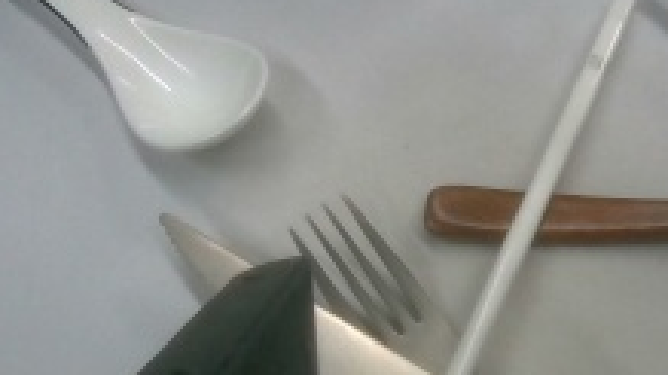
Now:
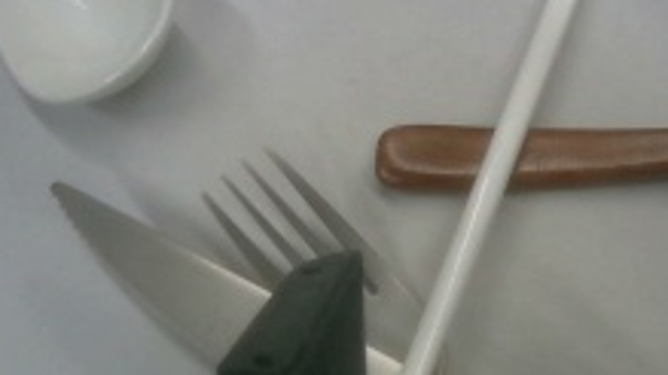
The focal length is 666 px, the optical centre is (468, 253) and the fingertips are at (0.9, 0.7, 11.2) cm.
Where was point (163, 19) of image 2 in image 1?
[261, 89]
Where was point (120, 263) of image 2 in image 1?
[208, 284]
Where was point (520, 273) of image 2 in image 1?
[541, 312]
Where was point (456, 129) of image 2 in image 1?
[491, 191]
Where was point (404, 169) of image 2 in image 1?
[447, 221]
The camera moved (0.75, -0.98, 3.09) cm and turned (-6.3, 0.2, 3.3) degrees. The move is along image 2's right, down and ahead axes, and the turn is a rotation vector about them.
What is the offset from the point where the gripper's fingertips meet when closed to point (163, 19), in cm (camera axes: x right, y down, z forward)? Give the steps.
Match in image 1: (261, 89)
Lens distortion: small
With the camera's turn undone = (261, 89) rotated by (6.3, -0.2, -3.3) degrees = (240, 22)
Disparity in x = 240 - 163 = 77 px
Pixels from centre = 240 - 468 = -228 px
Depth = (focal length · move right - pixels from centre · move ahead) / disparity = (666 · 0.75 - (-228) · 3.09) / 77 = (499.5 - (-704.52)) / 77 = 1204.02 / 77 = 15.6 cm
Right of the camera = (x - centre x) · depth / focal length = (163 - 468) · 15.6 / 666 = -7.1 cm
Down from the camera = (y - centre y) · depth / focal length = (19 - 253) · 15.6 / 666 = -5.5 cm
Offset = (right, down, depth) - fingertips = (-7.1, -5.5, 15.6) - (0.9, 0.7, 11.2) = (-8.0, -6.2, 4.4) cm
Between the fingers? no
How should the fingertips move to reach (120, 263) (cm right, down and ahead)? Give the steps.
Match in image 1: (208, 284)
Lens distortion: small
With the camera's turn undone = (208, 284) rotated by (6.3, -0.2, -3.3) degrees = (206, 226)
Disparity in x = 206 - 120 = 86 px
Pixels from centre = 206 - 468 = -262 px
Depth = (focal length · move right - pixels from centre · move ahead) / disparity = (666 · 0.75 - (-262) · 3.09) / 86 = (499.5 - (-809.58)) / 86 = 1309.08 / 86 = 15.2 cm
Right of the camera = (x - centre x) · depth / focal length = (120 - 468) · 15.2 / 666 = -7.9 cm
Down from the camera = (y - centre y) · depth / focal length = (263 - 253) · 15.2 / 666 = 0.2 cm
Offset = (right, down, depth) - fingertips = (-7.9, 0.2, 15.2) - (0.9, 0.7, 11.2) = (-8.8, -0.5, 4.0) cm
Between the fingers? no
